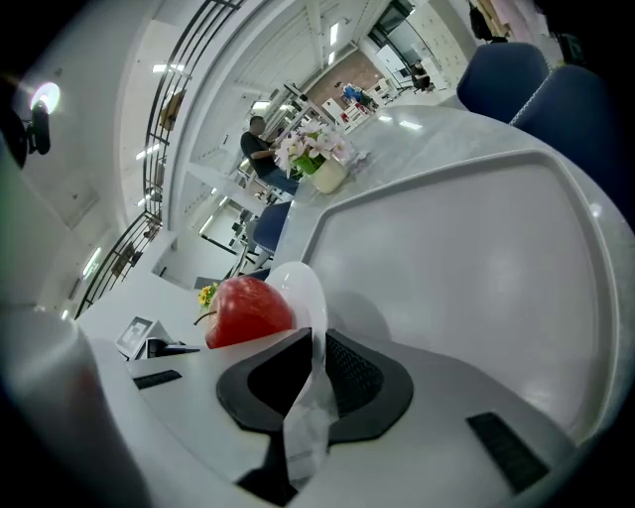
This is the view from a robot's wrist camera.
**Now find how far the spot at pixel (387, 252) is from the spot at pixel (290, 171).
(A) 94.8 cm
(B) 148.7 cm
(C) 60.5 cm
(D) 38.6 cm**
(D)

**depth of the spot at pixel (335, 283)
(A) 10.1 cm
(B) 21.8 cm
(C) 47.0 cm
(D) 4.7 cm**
(B)

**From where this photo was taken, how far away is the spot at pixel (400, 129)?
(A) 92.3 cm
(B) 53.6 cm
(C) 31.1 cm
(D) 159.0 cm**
(C)

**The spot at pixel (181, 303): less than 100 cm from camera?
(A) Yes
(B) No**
(B)

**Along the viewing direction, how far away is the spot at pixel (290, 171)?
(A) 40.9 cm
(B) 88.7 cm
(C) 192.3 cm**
(A)

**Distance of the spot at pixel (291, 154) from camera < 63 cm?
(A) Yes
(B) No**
(A)

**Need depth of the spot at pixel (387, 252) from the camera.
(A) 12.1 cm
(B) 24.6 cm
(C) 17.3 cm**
(C)

